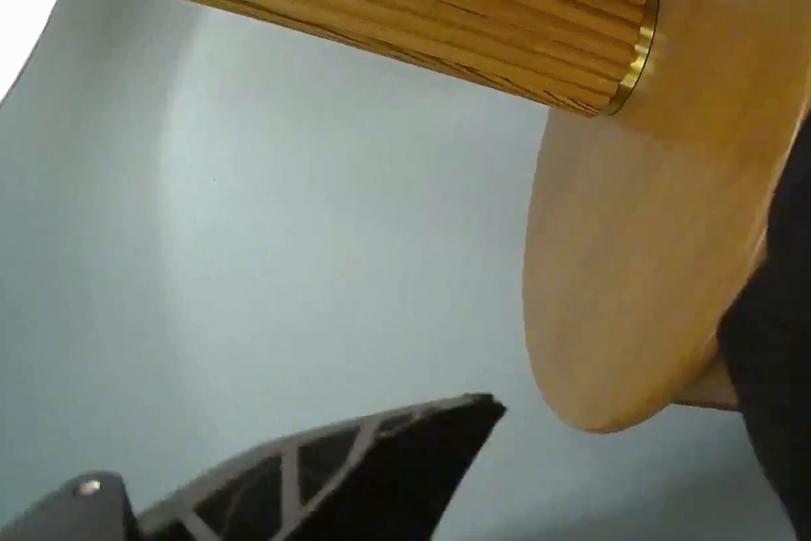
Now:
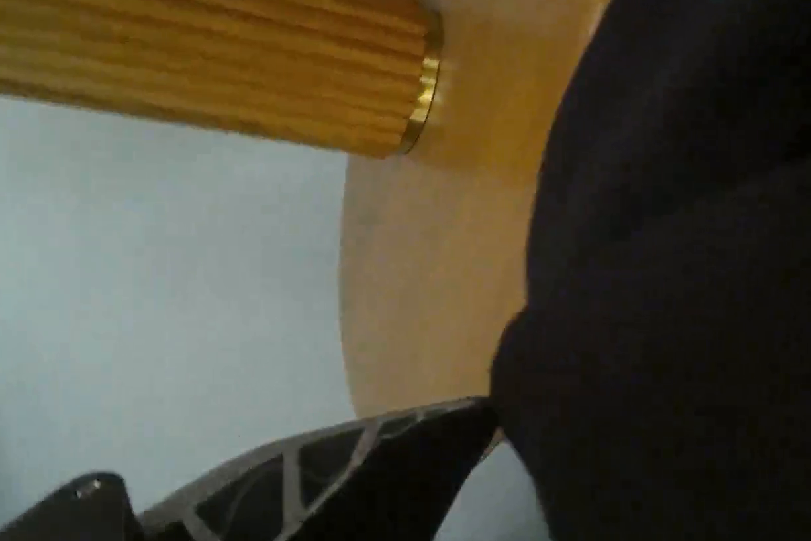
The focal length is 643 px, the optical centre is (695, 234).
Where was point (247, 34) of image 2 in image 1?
out of view
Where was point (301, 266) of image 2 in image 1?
[492, 211]
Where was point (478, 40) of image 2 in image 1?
[695, 14]
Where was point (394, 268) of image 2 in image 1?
[583, 223]
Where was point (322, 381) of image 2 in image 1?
[496, 319]
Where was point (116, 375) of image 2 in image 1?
[310, 284]
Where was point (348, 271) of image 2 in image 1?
[537, 221]
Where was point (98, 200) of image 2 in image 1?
[315, 125]
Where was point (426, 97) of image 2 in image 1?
[637, 63]
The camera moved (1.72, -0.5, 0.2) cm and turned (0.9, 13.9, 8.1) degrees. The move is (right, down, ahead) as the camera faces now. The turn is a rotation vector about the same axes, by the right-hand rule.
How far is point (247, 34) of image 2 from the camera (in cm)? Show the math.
Same point in image 1: out of view, so can't triangulate
Depth ≈ 34.6 cm
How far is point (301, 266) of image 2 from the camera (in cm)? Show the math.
Same point in image 1: (492, 211)
Lens distortion: too large to triangulate
Depth ≈ 69.6 cm
